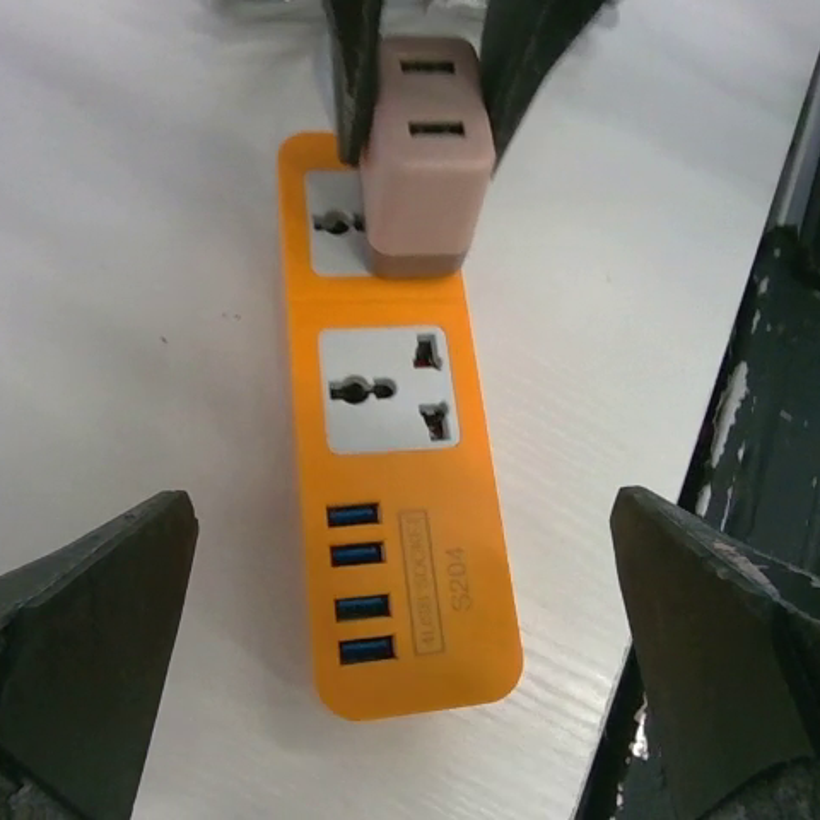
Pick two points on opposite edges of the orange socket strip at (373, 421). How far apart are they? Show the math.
True size ~ 4.8 cm
Opposite edges: (296, 431), (482, 408)
Size in the image = sqrt((482 - 296)**2 + (431 - 408)**2) = 187 px
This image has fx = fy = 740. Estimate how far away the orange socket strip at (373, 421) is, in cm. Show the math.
Distance from the camera = focal length * true size / size in the image = 740 * 4.8 / 187 = 19.0 cm
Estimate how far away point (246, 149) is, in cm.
26.7
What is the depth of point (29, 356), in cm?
22.0
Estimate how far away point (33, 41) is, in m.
0.266
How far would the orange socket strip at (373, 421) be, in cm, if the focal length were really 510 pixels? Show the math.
Distance from the camera = focal length * true size / size in the image = 510 * 4.8 / 187 = 13.1 cm
